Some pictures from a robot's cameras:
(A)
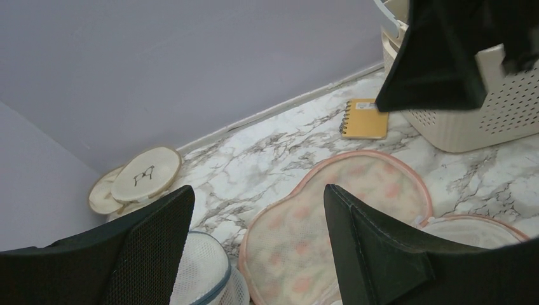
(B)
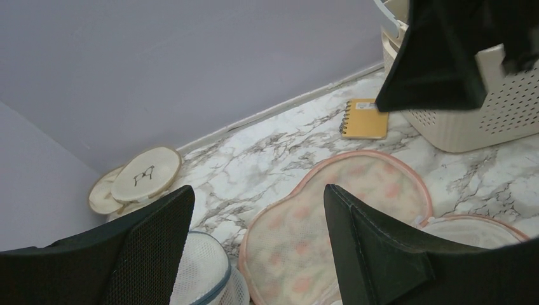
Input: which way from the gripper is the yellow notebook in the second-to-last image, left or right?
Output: right
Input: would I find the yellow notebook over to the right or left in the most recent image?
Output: right
